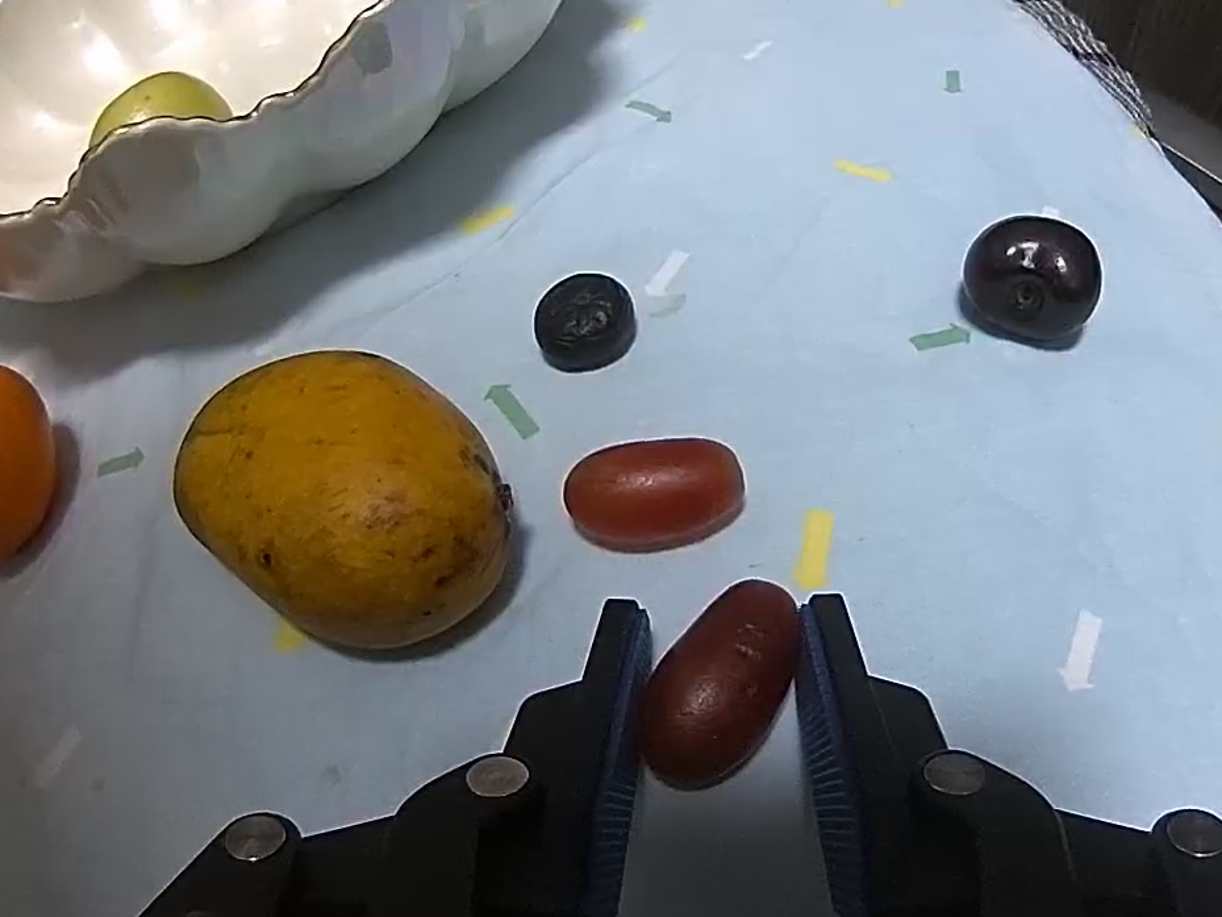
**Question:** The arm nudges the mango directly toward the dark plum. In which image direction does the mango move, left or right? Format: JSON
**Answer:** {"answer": "right"}

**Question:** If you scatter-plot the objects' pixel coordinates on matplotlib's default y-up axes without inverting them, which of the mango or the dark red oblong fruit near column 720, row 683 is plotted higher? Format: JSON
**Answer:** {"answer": "the dark red oblong fruit"}

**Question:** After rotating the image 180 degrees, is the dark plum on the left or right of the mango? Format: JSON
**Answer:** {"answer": "left"}

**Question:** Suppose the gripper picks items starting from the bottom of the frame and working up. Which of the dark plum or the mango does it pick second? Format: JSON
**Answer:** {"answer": "the dark plum"}

